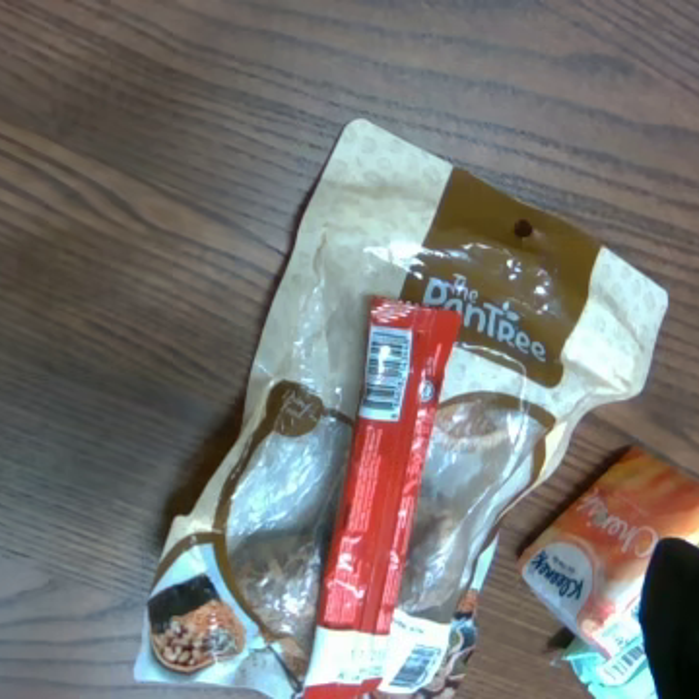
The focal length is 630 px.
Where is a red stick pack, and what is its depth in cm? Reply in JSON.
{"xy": [410, 329], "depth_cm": 22.1}
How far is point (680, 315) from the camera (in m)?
0.270
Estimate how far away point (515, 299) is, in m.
0.237
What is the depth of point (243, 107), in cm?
22.9
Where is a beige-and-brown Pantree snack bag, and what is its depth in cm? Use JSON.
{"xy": [416, 235], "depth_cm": 23.0}
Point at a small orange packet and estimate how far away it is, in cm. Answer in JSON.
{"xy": [643, 503], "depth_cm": 25.1}
